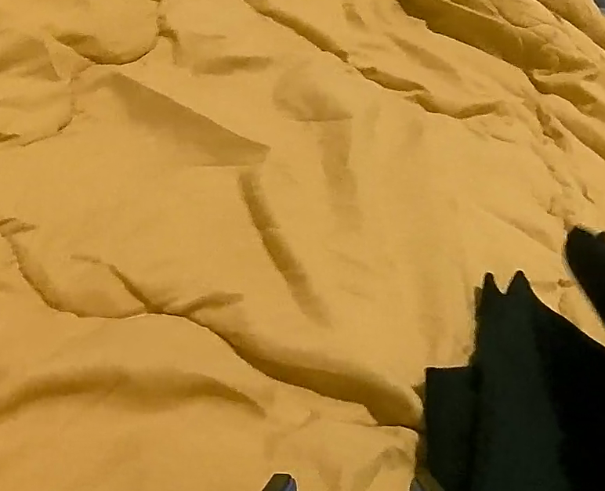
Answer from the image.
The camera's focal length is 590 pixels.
At what distance from the camera does the spot at (51, 306) appear, in mm? No need to be exact. Write numbers in words.
Answer:
Two hundred sixteen millimetres
At what distance from the camera does the spot at (463, 353) appear, in mm? No need to be exact. Write numbers in words.
Answer:
Two hundred seventy-one millimetres
At what distance from the camera does the spot at (185, 339) appear, in mm? No need to be exact. Write numbers in words.
Answer:
Two hundred twenty millimetres
At what distance from the camera does the spot at (211, 388) appear, in mm? No need to be exact. Write numbers in words.
Answer:
Two hundred eight millimetres
At what distance from the camera does the spot at (576, 112) appear, in mm? No need to be exact. Write numbers in words.
Answer:
Six hundred twenty-four millimetres
